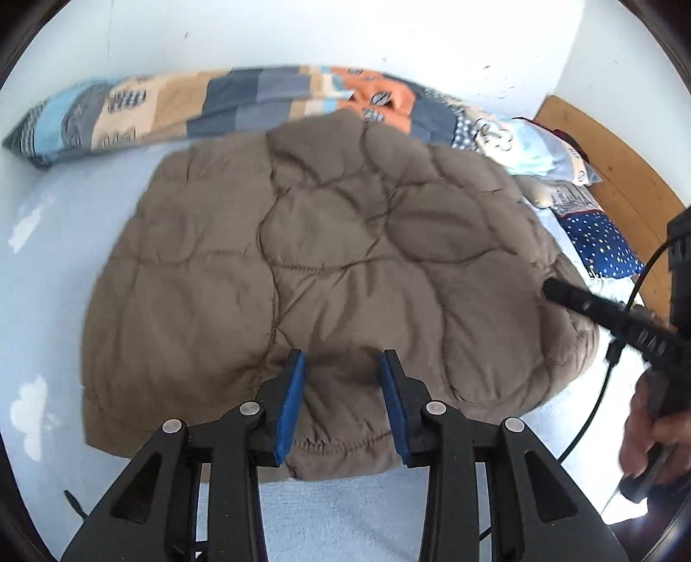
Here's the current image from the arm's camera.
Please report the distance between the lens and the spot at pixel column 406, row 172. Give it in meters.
0.207

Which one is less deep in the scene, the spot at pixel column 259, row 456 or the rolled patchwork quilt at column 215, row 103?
spot at pixel column 259, row 456

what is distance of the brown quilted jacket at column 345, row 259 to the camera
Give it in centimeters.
16.4

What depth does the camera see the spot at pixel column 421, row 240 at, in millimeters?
179

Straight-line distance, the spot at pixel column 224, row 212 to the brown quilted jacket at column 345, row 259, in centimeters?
9.1

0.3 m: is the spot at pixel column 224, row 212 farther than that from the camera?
no

